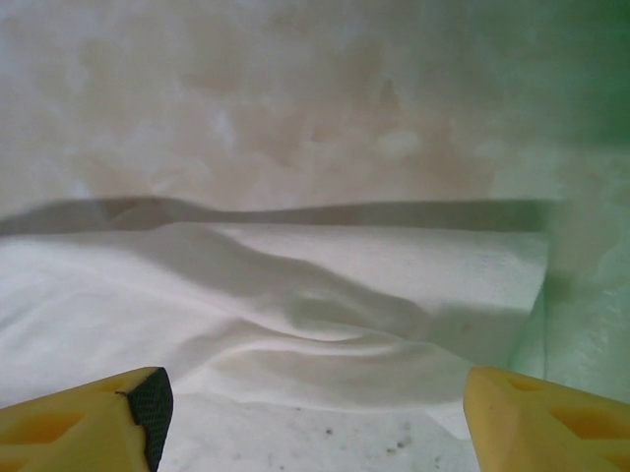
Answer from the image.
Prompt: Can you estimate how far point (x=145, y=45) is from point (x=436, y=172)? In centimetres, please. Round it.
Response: Roughly 15 centimetres

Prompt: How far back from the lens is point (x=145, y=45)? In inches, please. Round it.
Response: Roughly 7 inches

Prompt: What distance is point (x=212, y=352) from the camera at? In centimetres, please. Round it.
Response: Roughly 20 centimetres

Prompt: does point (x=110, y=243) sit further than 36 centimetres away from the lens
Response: No

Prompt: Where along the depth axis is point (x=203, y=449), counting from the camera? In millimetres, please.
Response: Roughly 208 millimetres

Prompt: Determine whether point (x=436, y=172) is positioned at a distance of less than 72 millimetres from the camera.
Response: No

